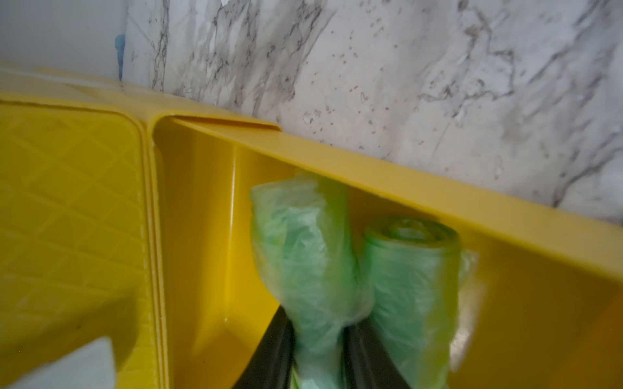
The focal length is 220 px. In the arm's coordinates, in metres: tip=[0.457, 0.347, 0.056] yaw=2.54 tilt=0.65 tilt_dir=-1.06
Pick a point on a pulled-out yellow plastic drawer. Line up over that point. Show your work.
Pulled-out yellow plastic drawer: pixel (548, 301)
Where the gripper would land: (355, 271)
Error right in the image ~ 0.079 m
Error up in the image ~ 0.013 m, ignoring height (the point only appears below the landing spot because of the viewpoint)
Image right, in the arm's axes = (cos(yaw), sin(yaw)) = (cos(2.54), sin(2.54)) = (-0.824, 0.566)
Image up, in the arm's axes = (-sin(yaw), cos(yaw)) = (-0.566, -0.824)
Move = error right * image right + error up * image up = 0.079 * (-0.824, 0.566) + 0.013 * (-0.566, -0.824) = (-0.072, 0.034) m
New position = tip + move = (0.457, 0.347) + (-0.072, 0.034) = (0.385, 0.381) m
Distance to move = sqrt((-0.072)**2 + 0.034**2) = 0.080 m
Lined up before the move (within 0.02 m)? 0.080 >= 0.02, so no
